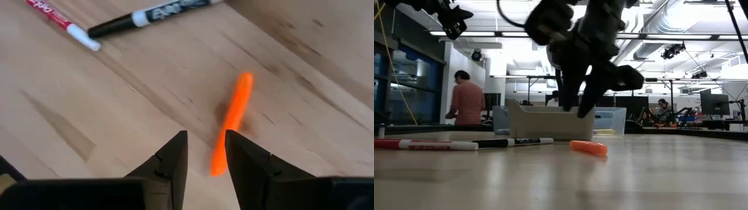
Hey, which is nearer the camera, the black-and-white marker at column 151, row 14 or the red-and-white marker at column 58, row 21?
black-and-white marker
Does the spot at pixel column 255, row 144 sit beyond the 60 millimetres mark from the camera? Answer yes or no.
yes
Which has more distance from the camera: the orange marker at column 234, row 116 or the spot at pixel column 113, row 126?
spot at pixel column 113, row 126
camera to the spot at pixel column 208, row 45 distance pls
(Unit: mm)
141
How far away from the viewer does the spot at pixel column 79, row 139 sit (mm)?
208
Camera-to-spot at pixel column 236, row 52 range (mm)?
137
